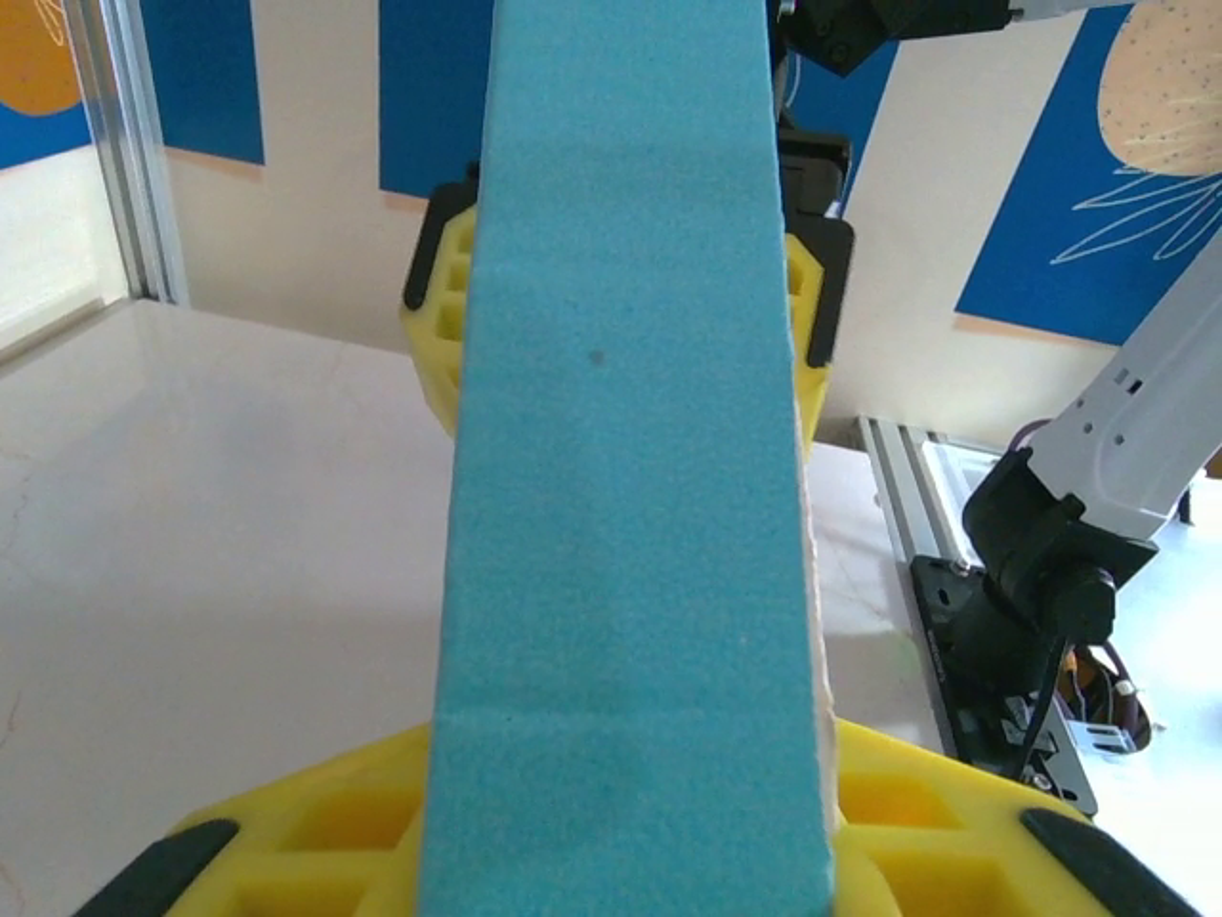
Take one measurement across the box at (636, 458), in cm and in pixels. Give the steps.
Physical size: about 2.8 cm
Edge pixels: (455, 458), (797, 458)
Apparent size = 797 - 455 = 342 px
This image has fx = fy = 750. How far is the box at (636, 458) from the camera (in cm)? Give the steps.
Depth = focal length * physical size / apparent size = 750 * 2.8 / 342 = 6.1 cm
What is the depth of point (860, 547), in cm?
57.8
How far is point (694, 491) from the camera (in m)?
0.060
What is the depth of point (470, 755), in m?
0.053
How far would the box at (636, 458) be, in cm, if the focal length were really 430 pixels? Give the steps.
Depth = focal length * physical size / apparent size = 430 * 2.8 / 342 = 3.5 cm
